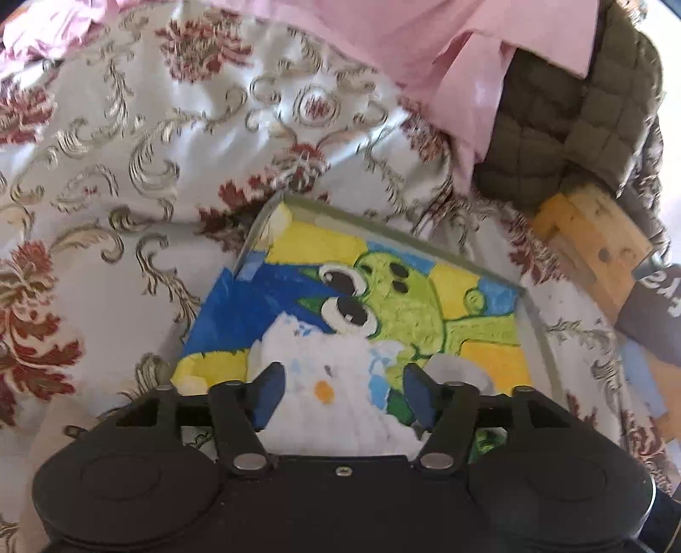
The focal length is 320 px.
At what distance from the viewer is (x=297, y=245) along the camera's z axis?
1.071ft

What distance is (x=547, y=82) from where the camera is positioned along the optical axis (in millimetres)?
429

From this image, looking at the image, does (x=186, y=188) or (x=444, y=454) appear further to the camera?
(x=186, y=188)

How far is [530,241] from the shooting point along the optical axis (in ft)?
1.481

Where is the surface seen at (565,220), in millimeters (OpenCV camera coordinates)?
(426, -141, 494)

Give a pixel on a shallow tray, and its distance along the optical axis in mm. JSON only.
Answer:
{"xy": [381, 229], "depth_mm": 363}

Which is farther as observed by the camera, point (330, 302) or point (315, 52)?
point (315, 52)

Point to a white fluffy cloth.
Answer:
(341, 357)

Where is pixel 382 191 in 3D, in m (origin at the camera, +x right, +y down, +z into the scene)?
(0.051, -0.135, 0.402)

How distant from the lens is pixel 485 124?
495mm

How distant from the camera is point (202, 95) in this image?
29.8 cm

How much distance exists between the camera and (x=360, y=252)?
35.7cm

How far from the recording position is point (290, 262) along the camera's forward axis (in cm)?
31.3

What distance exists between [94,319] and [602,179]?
0.686 metres

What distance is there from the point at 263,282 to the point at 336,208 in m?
0.124

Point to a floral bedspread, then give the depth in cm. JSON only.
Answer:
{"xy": [149, 161], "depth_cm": 25.6}

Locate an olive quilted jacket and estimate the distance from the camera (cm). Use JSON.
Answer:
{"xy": [574, 127], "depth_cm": 41.1}

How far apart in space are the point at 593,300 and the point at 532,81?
1.442ft

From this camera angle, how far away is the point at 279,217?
320mm

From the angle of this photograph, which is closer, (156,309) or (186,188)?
(156,309)

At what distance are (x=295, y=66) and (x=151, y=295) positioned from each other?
1.214 ft
